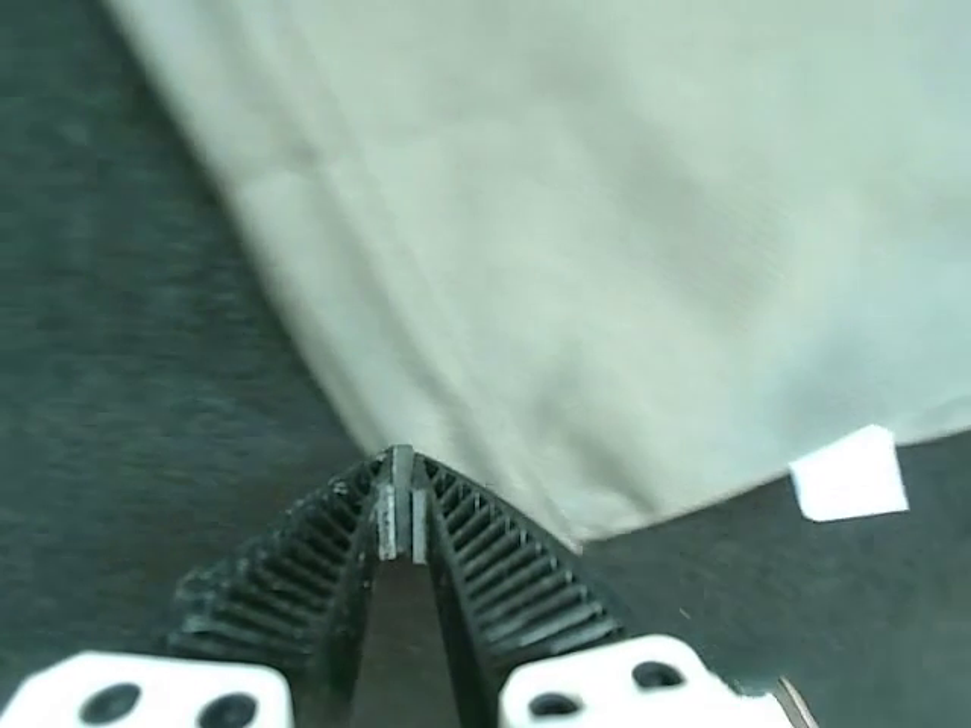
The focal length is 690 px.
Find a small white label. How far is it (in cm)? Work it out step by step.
Pixel: (850, 473)
Edge pixels: (795, 488), (899, 465)
Apparent span = sqrt((899 - 795)^2 + (488 - 465)^2) = 107 px
Real span ≈ 2.4 cm
Depth = focal length * real span / apparent span = 690 * 2.4 / 107 = 15.5 cm
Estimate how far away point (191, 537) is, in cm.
15.9
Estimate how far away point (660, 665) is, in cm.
7.8
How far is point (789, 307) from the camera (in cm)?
15.7
